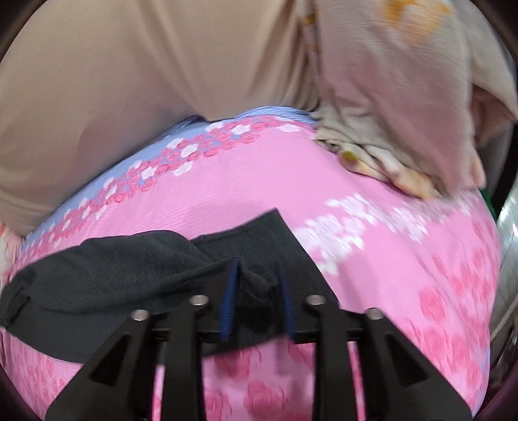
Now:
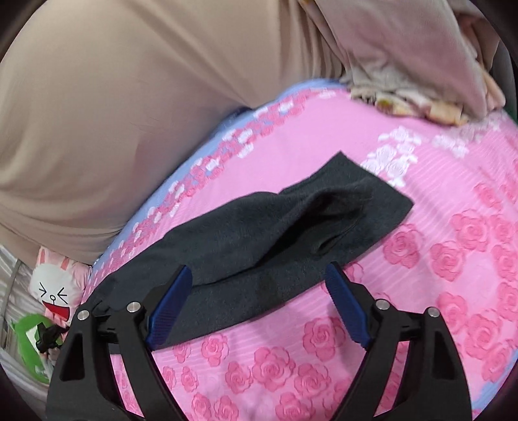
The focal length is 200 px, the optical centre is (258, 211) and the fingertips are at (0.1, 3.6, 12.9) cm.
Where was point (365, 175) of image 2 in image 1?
[293, 246]
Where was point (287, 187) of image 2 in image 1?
[205, 235]
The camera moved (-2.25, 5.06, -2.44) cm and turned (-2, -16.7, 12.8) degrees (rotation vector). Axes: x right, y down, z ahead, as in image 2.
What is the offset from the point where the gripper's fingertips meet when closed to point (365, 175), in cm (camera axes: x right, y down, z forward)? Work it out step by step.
Match in image 1: (293, 246)
Lens distortion: too large to triangulate
Estimated depth ≈ 18.3 cm
Right of the camera ≈ 11.0 cm
Down from the camera ≈ -3.8 cm
From the fingertips = (right, down, depth) - fingertips = (11.0, -3.8, 18.3) - (0.1, 3.6, 12.9) = (10.9, -7.4, 5.4) cm
Between the fingers? no
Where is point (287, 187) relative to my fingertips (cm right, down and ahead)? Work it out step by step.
Match in image 1: (205, 235)
Lens distortion: small
Without the rotation = (205, 235) rotated by (2, 16.7, -12.8) degrees = (270, 232)
Parallax in y = 232 - 187 = 45 px
Pixels from centre = 232 - 211 = 21 px
Depth = (focal length · move down - pixels from centre · move ahead) / parallax = (200 · 5.06 - 21 · (-2.44)) / 45 = (1012 - (-51.24)) / 45 = 1063.24 / 45 = 23.6 cm
Right of the camera = (x - centre x) · depth / focal length = (287 - 258) · 23.6 / 200 = 3.4 cm
Down from the camera = (y - centre y) · depth / focal length = (187 - 211) · 23.6 / 200 = -2.8 cm
From the fingertips = (right, down, depth) - fingertips = (3.4, -2.8, 23.6) - (0.1, 3.6, 12.9) = (3.3, -6.4, 10.7) cm
Between the fingers? no
